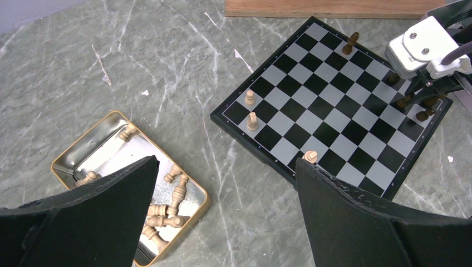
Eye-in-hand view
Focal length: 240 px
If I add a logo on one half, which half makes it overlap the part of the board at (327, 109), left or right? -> right
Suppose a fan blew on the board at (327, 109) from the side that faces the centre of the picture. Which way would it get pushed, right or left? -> right
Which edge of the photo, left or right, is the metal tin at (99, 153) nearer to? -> left
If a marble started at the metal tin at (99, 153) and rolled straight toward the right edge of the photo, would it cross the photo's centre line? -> yes
